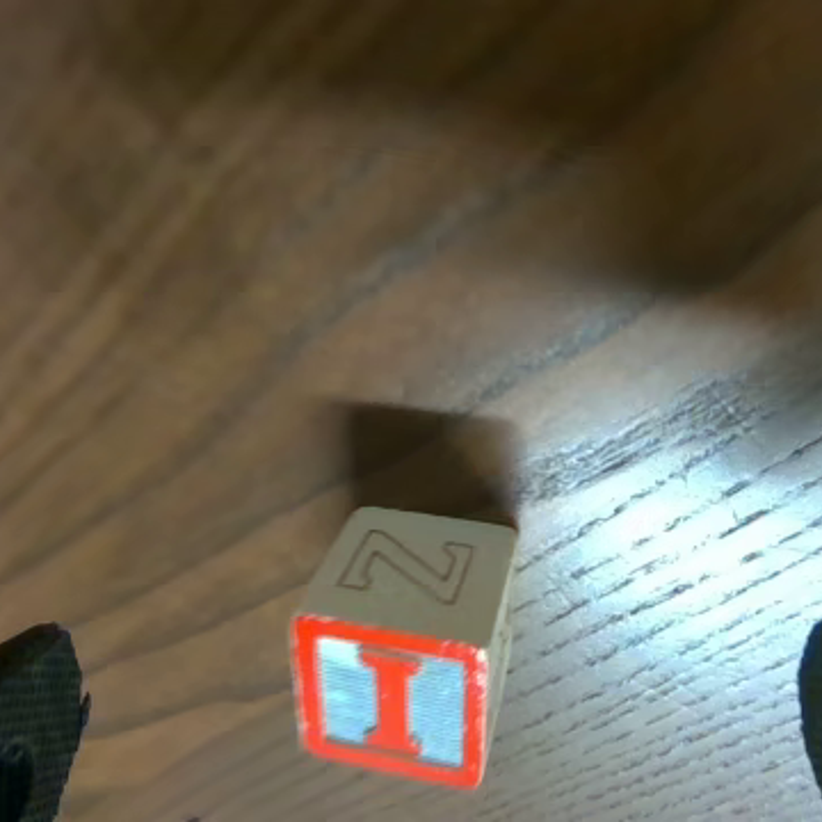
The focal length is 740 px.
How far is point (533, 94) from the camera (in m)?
0.100
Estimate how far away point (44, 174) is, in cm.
12.4
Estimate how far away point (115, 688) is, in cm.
17.6
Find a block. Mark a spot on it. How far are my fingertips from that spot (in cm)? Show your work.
Where the fingertips would meet: at (427, 680), depth ≈ 9.5 cm
Block: at (403, 635), depth ≈ 10.5 cm
Ahead = object depth - fingertip depth = 10.5 - 9.5 = 1.0 cm
Right of the fingertips ≈ -0.3 cm
Down from the fingertips ≈ -0.3 cm
Total distance = sqrt(ahead^2 + right^2 + down^2) = sqrt(1.0^2 + (-0.3)^2 + (-0.3)^2) = 1.1 cm
